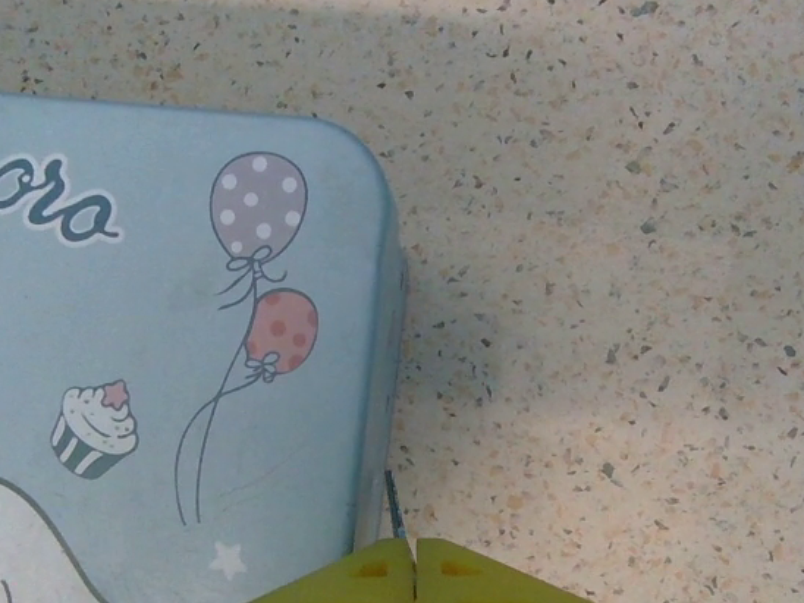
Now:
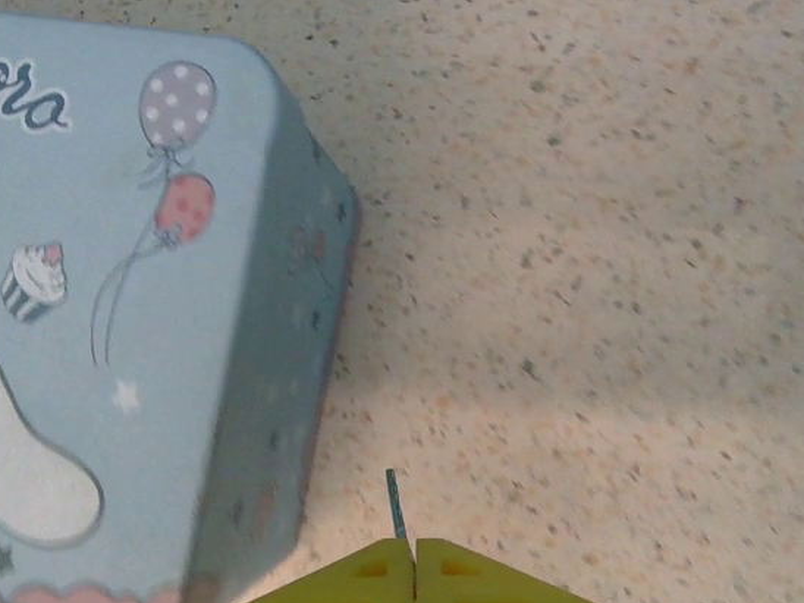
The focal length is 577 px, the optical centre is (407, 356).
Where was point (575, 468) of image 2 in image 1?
[651, 578]
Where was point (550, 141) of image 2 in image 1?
[644, 228]
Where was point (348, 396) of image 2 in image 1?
[410, 491]
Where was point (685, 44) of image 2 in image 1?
[792, 136]
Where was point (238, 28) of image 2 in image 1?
[298, 65]
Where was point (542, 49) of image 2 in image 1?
[641, 126]
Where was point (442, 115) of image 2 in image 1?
[528, 188]
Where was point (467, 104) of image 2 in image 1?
[556, 179]
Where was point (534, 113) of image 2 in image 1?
[629, 196]
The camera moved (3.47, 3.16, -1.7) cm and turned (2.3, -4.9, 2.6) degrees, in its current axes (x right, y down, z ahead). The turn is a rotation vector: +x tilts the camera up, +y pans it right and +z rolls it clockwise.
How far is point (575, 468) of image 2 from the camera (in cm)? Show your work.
In image 1: (651, 578)
Lens distortion: small
With the camera's turn undone = (651, 578) rotated by (-2.3, 4.9, -2.6) degrees = (727, 602)
Parallax in x = 727 - 575 = 152 px
Pixels from centre = 727 - 407 = 320 px
Depth = (focal length * move right - pixels from centre * move ahead) / parallax = (577 * 3.47 - 320 * (-1.7)) / 152 = (2002.19 - (-544)) / 152 = 2546.19 / 152 = 16.8 cm
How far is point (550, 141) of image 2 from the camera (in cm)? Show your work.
In image 1: (644, 228)
Lens distortion: small
With the camera's turn undone = (644, 228) rotated by (-2.3, 4.9, -2.6) degrees = (696, 236)
Parallax in x = 696 - 550 = 146 px
Pixels from centre = 696 - 407 = 289 px
Depth = (focal length * move right - pixels from centre * move ahead) / parallax = (577 * 3.47 - 289 * (-1.7)) / 146 = (2002.19 - (-491.3)) / 146 = 2493.49 / 146 = 17.1 cm
